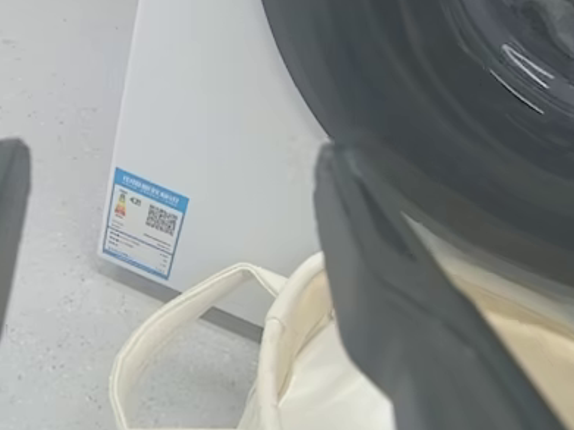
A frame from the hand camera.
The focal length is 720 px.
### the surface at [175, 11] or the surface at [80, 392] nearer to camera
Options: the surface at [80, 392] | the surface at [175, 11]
the surface at [175, 11]

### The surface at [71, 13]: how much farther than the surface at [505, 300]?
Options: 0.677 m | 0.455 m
0.455 m

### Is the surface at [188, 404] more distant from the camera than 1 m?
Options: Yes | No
No

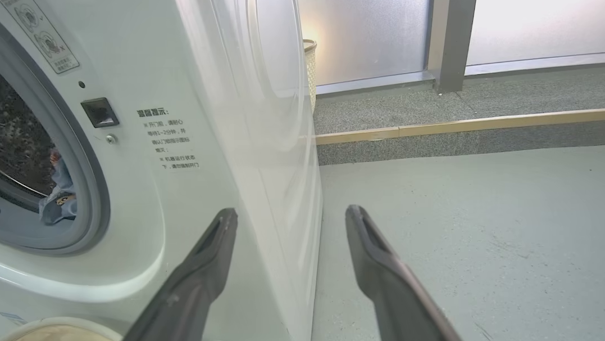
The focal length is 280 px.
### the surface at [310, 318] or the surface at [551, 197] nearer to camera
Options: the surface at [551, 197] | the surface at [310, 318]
the surface at [310, 318]

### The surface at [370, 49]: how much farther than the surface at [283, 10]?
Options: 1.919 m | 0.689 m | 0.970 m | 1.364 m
0.689 m

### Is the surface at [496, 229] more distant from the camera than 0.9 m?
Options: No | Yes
No

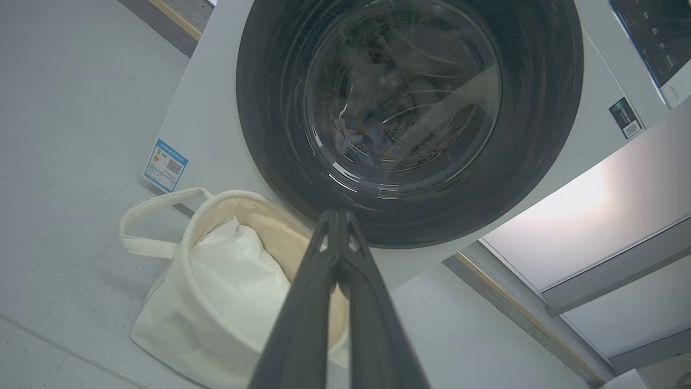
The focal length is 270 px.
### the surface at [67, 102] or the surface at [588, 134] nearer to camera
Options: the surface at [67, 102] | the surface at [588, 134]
the surface at [588, 134]

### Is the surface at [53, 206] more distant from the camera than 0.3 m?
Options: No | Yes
Yes

